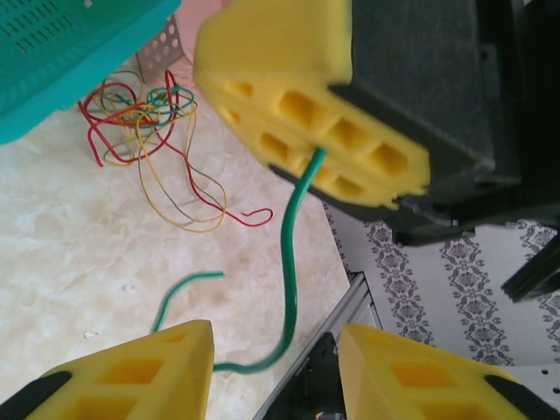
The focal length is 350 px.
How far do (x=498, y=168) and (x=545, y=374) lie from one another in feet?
2.326

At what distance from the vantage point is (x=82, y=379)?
0.063m

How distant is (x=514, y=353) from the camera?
65.4cm

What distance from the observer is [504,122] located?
7.7 cm

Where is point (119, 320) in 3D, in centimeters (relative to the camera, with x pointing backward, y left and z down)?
(-31.5, 14.2, 9.9)

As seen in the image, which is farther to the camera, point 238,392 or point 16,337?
point 238,392

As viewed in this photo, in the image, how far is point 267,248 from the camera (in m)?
0.515

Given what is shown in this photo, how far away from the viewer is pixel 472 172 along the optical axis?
6.9 centimetres

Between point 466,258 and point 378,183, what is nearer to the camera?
point 378,183

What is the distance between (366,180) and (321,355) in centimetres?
52.1

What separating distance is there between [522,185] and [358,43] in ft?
0.166

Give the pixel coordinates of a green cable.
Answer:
[288, 254]

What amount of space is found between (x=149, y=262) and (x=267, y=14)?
32.3cm

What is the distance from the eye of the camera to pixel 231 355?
41.3cm

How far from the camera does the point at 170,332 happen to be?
8.3 centimetres

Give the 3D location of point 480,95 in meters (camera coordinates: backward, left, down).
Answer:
(-0.069, -0.042, -0.024)

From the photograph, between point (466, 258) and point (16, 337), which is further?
point (466, 258)

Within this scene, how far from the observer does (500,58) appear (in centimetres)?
8.6
